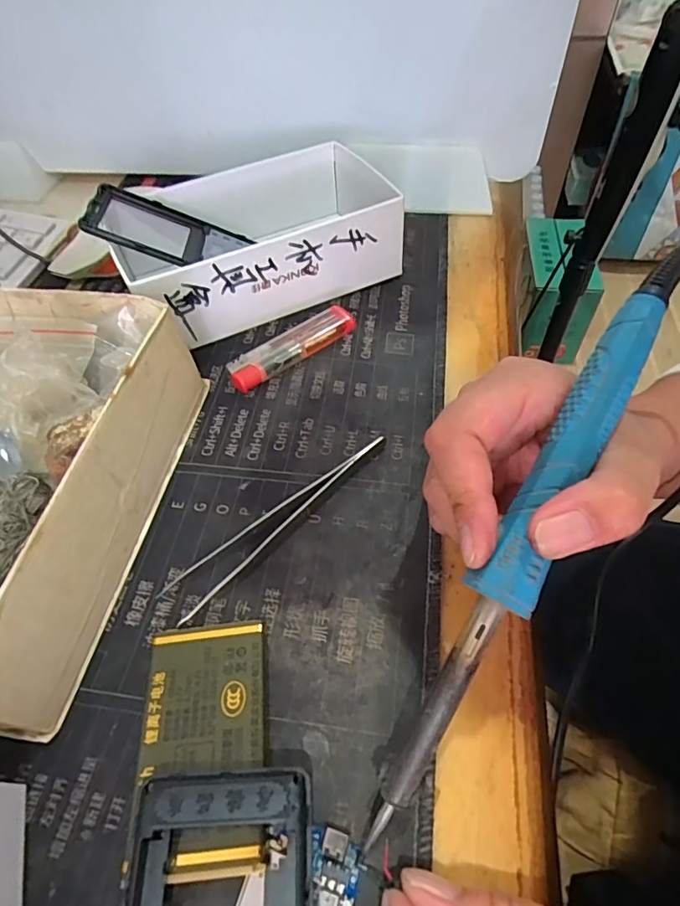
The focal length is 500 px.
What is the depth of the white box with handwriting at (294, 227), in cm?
33.9
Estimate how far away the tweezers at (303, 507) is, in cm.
23.8
